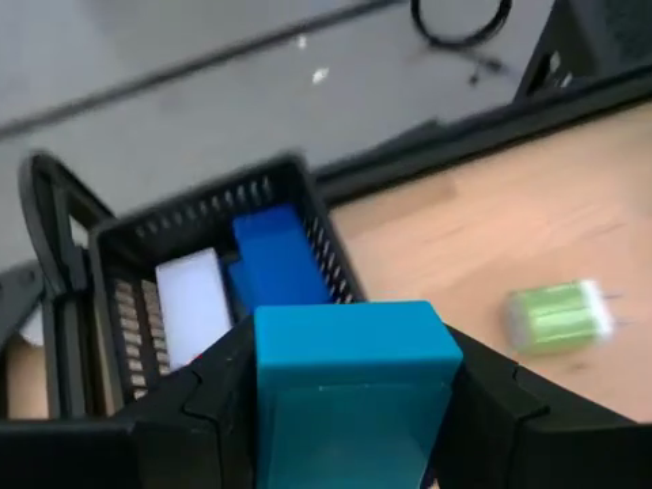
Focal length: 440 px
Length of the straight line joining the black bin seen at <213, 241> and the cyan block seen at <356, 360>, in m? Round it. Digits only.
Answer: 0.17
Next: the blue block seen at <277, 258> or the cyan block seen at <356, 360>, which is closer to the camera?
Answer: cyan block
Estimate, in the real 3D scene, the distance from pixel <239, 395> to the blue block seen at <277, 258>. Measure in m. Round it. Digits only.
Answer: 0.14
How far does pixel <211, 31> lie from the point of view of this shot, in m? Round it. Digits only.
Answer: 1.52
please estimate depth for the black bin seen at <213, 241>
Measure in m. Round it. Digits only.
Answer: 0.23
